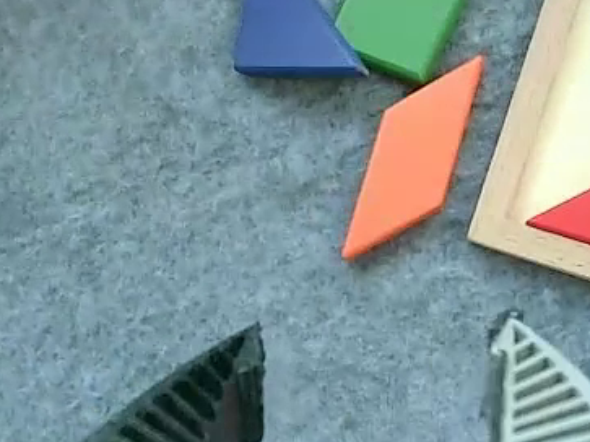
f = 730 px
how far away is the point at 517,187 from the camera in this shot around 22.0 centimetres
Which of the point at 182,38 and the point at 543,281 is the camera farther from? the point at 182,38
Tell me how far it is between the point at 543,281 and the point at 415,270. around 3.8 centimetres
Guess how far the point at 408,346 is from the lens. around 22.8 centimetres
